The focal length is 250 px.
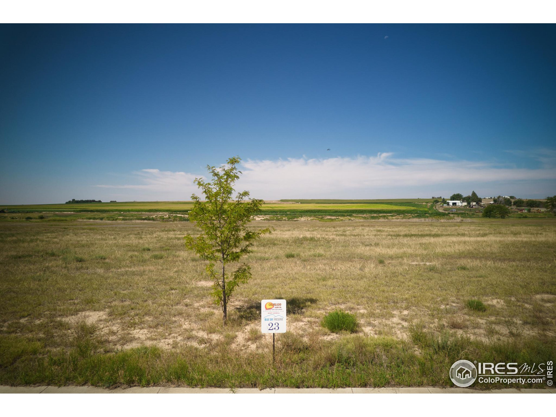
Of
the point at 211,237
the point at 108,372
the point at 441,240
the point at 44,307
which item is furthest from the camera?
the point at 441,240

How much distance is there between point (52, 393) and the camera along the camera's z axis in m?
4.82

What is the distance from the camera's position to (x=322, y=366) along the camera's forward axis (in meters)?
5.87

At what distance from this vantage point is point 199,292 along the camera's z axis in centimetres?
1243

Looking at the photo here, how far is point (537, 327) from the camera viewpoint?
828 cm

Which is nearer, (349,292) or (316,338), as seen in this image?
(316,338)

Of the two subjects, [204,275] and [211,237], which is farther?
[204,275]

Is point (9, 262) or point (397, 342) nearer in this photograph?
point (397, 342)

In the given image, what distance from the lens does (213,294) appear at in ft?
29.0

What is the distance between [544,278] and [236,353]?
16.6 metres

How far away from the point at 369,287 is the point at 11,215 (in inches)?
3484

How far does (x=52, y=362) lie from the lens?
5898 mm

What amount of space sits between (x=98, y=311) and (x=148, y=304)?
1794 millimetres

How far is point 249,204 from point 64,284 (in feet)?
38.1

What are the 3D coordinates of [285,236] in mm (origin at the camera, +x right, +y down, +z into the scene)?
(971, 3644, 32531)

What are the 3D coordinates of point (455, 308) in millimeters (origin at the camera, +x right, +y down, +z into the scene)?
(7005, 3928, 9883)

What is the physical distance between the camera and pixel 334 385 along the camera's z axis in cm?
496

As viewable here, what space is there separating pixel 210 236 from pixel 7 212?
301 ft

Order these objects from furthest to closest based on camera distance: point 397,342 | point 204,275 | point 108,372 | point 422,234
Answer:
point 422,234
point 204,275
point 397,342
point 108,372

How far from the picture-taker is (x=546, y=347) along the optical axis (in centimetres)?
642

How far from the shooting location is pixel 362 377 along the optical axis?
16.9 feet

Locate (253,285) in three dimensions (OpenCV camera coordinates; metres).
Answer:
(-1.28, 4.05, 13.20)

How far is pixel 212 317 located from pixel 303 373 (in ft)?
16.5
